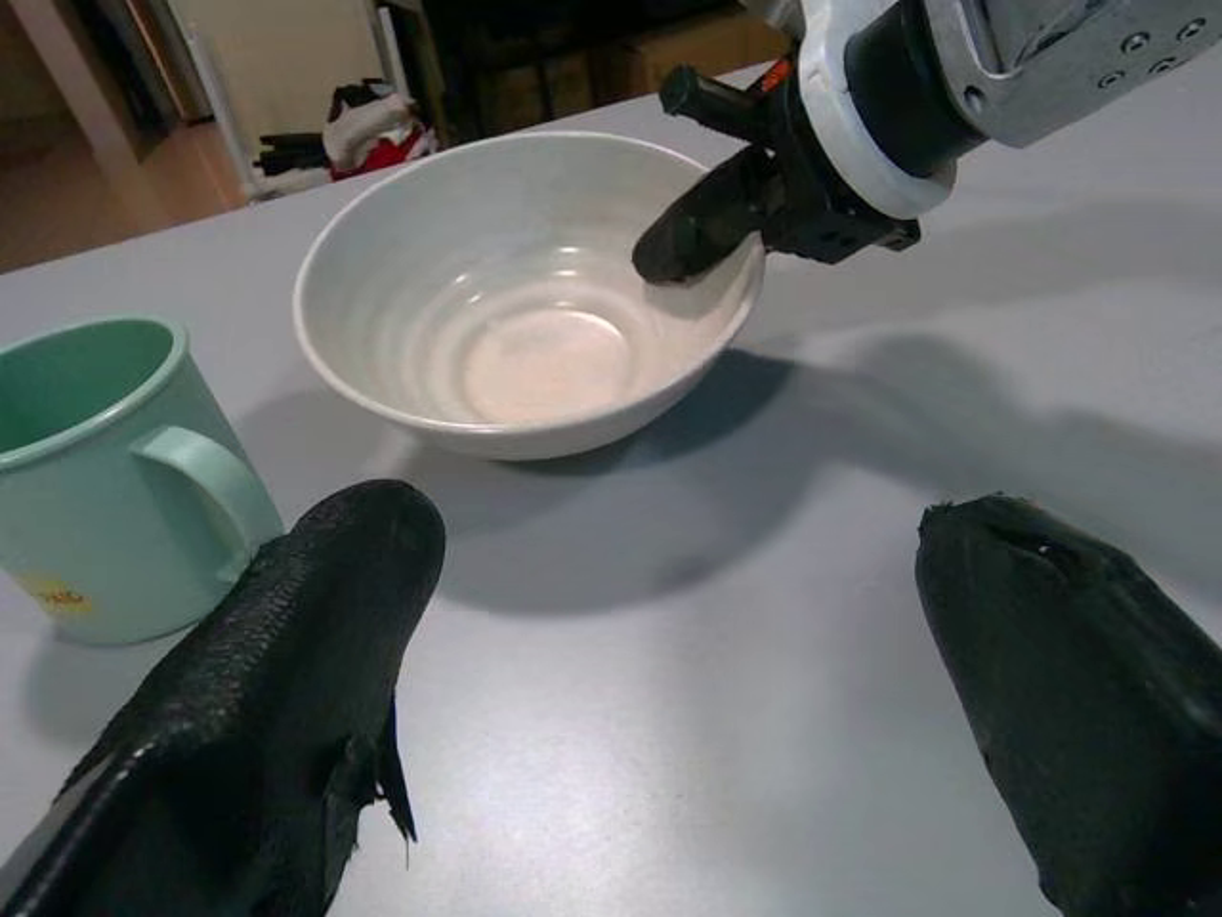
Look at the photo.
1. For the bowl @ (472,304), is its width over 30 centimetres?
No.
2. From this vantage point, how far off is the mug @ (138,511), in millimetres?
It's roughly 222 millimetres from the lens.
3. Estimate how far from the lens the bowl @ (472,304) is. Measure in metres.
The camera is 0.343 metres from the bowl @ (472,304).
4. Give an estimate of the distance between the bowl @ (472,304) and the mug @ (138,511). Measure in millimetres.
approx 164 millimetres
